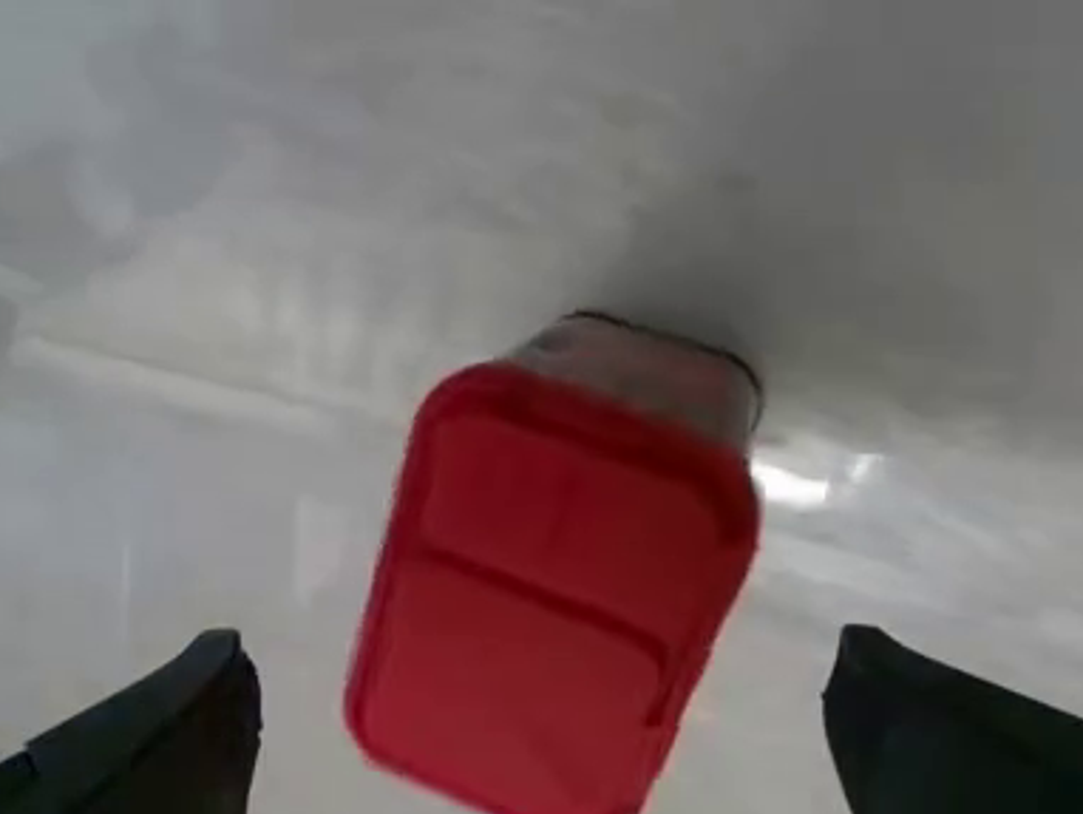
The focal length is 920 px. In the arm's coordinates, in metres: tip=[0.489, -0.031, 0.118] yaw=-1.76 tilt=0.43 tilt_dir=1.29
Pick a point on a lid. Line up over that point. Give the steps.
Lid: at (571, 534)
Going straight down, the gripper lands at: (541, 681)
Offset right in the image: about 0.004 m
Offset up in the image: about 0.020 m
Image right, in the arm's axes = (cos(yaw), sin(yaw)) = (cos(-1.76), sin(-1.76)) = (-0.188, -0.982)
Image up, in the arm's axes = (-sin(yaw), cos(yaw)) = (0.982, -0.188)
Move = offset right * image right + offset up * image up = 0.004 * (-0.188, -0.982) + 0.020 * (0.982, -0.188) = (0.019, -0.008) m
New position = tip + move = (0.489, -0.031) + (0.019, -0.008) = (0.508, -0.039) m
Distance to move = sqrt(0.019^2 + (-0.008)^2) = 0.021 m
Lined up to begin with (within 0.02 m)? 0.021 >= 0.02, so no
